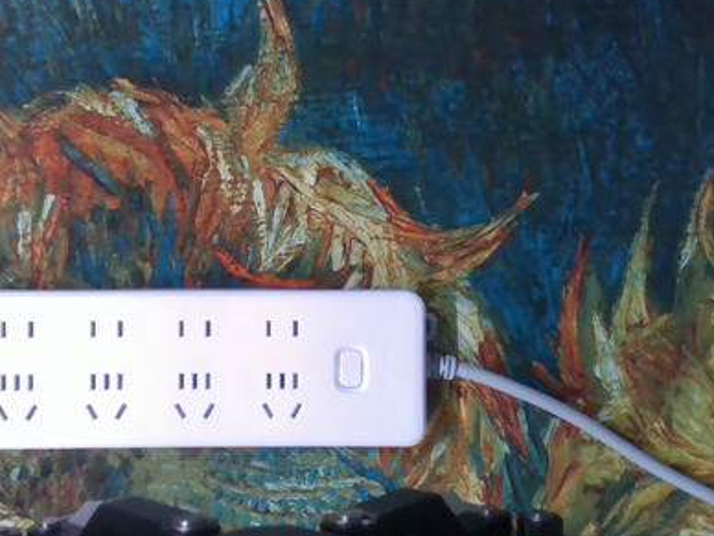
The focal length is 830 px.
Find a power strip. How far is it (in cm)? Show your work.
Position in the image: (89, 369)
Edge pixels: (186, 290), (187, 446)
Span in the image = sqrt((187 - 186)^2 + (446 - 290)^2) = 156 px
Actual span ≈ 7.5 cm
Distance = focal length * actual span / span in the image = 830 * 7.5 / 156 = 39.9 cm
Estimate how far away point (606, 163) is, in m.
0.430
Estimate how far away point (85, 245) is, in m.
0.426
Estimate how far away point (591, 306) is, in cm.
43.0
